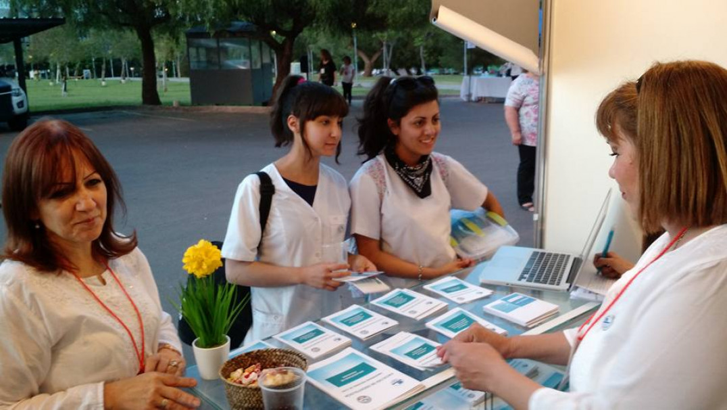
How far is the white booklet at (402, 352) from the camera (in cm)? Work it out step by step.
Opposite edges: (381, 341), (443, 364)
Real size: about 17.6 cm
Size in pixels = sqrt((443 - 381)^2 + (364 - 341)^2) = 66 px
Focal length: about 620 px
Distance from the camera = focal length * real size / size in pixels = 620 * 17.6 / 66 = 165.3 cm
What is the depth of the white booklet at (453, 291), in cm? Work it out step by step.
Opposite edges: (423, 287), (492, 292)
Real size: about 24.2 cm
Size in pixels = sqrt((492 - 423)^2 + (292 - 287)^2) = 69 px
Distance from the camera = focal length * real size / size in pixels = 620 * 24.2 / 69 = 217.4 cm
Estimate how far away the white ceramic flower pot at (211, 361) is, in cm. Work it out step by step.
Opposite edges: (228, 337), (202, 379)
Real size: about 12.3 cm
Size in pixels = sqrt((228 - 202)^2 + (379 - 337)^2) = 49 px
Distance from the camera = focal length * real size / size in pixels = 620 * 12.3 / 49 = 155.6 cm
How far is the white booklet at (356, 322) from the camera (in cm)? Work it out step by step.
Opposite edges: (322, 319), (398, 324)
Real size: about 22.8 cm
Size in pixels = sqrt((398 - 322)^2 + (324 - 319)^2) = 76 px
Distance from the camera = focal length * real size / size in pixels = 620 * 22.8 / 76 = 186.0 cm
